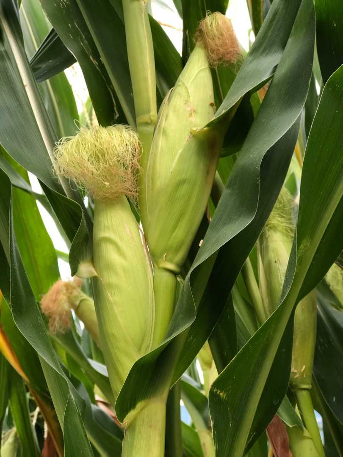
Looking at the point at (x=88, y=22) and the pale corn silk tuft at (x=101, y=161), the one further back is the point at (x=88, y=22).
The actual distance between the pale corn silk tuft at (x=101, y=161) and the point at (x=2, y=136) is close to 0.096 m.
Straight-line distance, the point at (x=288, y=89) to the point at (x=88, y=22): 0.252 m.
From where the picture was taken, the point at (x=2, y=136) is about 0.746 m away.
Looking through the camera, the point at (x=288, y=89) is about 0.731 m away.
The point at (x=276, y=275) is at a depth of 0.795 m.
